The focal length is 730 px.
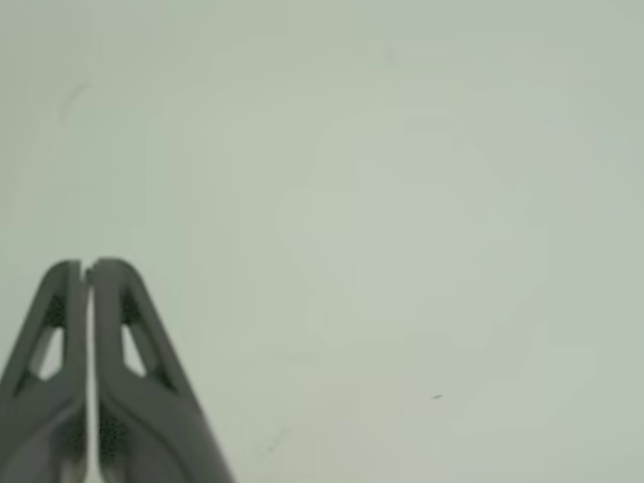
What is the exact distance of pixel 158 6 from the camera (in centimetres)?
53.1

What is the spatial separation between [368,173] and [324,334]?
169 millimetres

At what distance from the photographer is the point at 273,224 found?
0.647 metres

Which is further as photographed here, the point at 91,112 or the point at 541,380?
the point at 541,380

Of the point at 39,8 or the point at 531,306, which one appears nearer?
the point at 39,8

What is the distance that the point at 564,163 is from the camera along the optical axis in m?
0.661

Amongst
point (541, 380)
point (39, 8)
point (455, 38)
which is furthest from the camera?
point (541, 380)

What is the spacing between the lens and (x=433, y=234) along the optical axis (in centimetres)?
67.9

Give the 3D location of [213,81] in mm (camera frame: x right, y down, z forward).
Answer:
(-81, -125, 570)

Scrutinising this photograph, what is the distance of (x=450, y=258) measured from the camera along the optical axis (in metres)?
0.695

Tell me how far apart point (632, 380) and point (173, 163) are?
482mm

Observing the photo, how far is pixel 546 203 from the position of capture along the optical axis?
2.230 feet

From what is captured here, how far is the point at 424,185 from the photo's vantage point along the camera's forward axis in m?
0.652

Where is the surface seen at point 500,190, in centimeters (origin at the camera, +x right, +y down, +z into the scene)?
(13.7, -4.2, 66.5)

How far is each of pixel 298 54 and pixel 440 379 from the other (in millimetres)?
358

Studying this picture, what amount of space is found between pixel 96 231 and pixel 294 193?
0.173 metres

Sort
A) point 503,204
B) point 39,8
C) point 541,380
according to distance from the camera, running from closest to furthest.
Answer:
1. point 39,8
2. point 503,204
3. point 541,380

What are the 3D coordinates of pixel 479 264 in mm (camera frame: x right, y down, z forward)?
(128, 19, 703)

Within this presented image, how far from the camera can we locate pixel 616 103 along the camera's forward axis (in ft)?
2.103

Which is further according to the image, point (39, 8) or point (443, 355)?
point (443, 355)

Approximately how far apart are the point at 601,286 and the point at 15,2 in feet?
1.810

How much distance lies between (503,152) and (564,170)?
53mm

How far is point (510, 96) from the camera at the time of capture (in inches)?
24.47
